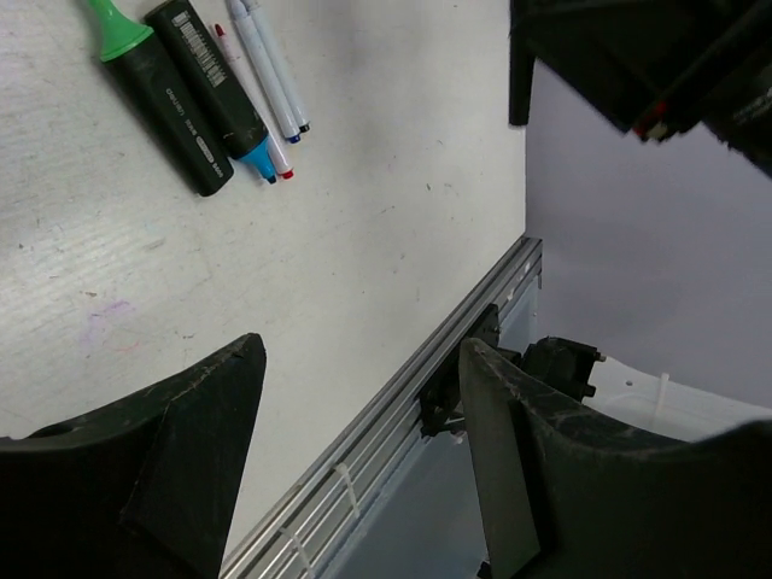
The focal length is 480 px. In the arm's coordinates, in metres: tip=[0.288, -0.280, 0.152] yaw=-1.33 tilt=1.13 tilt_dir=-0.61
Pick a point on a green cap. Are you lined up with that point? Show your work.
Green cap: pixel (122, 33)
Going straight down, the gripper lands at: (122, 292)
Offset right in the picture ≈ 0.004 m
Offset up in the picture ≈ 0.110 m
Picture right, in the arm's axes = (cos(yaw), sin(yaw)) = (cos(-1.33), sin(-1.33)) = (0.238, -0.971)
Picture up, in the arm's axes = (-sin(yaw), cos(yaw)) = (0.971, 0.238)
Move = offset right × picture right + offset up × picture up = 0.004 × (0.238, -0.971) + 0.110 × (0.971, 0.238) = (0.108, 0.022) m
Target = tip + move = (0.288, -0.280) + (0.108, 0.022) = (0.396, -0.258) m
Length of the move = √(0.108² + 0.022²) = 0.110 m
Lined up (within 0.02 m)? 0.110 ≥ 0.02, so no
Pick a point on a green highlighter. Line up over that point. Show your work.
Green highlighter: pixel (135, 59)
Going straight down, the gripper lands at: (122, 292)
Offset right in the picture ≈ 0.008 m
Offset up in the picture ≈ 0.100 m
Picture right, in the arm's axes = (cos(yaw), sin(yaw)) = (cos(-1.33), sin(-1.33)) = (0.238, -0.971)
Picture up, in the arm's axes = (-sin(yaw), cos(yaw)) = (0.971, 0.238)
Move = offset right × picture right + offset up × picture up = 0.008 × (0.238, -0.971) + 0.100 × (0.971, 0.238) = (0.099, 0.016) m
Target = tip + move = (0.288, -0.280) + (0.099, 0.016) = (0.387, -0.264) m
Length of the move = √(0.099² + 0.016²) = 0.100 m
Lined up to begin with (within 0.02 m)? 0.100 ≥ 0.02, so no
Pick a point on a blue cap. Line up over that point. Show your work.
Blue cap: pixel (258, 157)
Going straight down, the gripper lands at: (122, 292)
Offset right in the picture ≈ 0.076 m
Offset up in the picture ≈ 0.063 m
Picture right, in the arm's axes = (cos(yaw), sin(yaw)) = (cos(-1.33), sin(-1.33)) = (0.238, -0.971)
Picture up, in the arm's axes = (-sin(yaw), cos(yaw)) = (0.971, 0.238)
Move = offset right × picture right + offset up × picture up = 0.076 × (0.238, -0.971) + 0.063 × (0.971, 0.238) = (0.079, -0.059) m
Target = tip + move = (0.288, -0.280) + (0.079, -0.059) = (0.367, -0.339) m
Length of the move = √(0.079² + (-0.059)²) = 0.099 m
Lined up to begin with (within 0.02 m)? 0.099 ≥ 0.02, so no
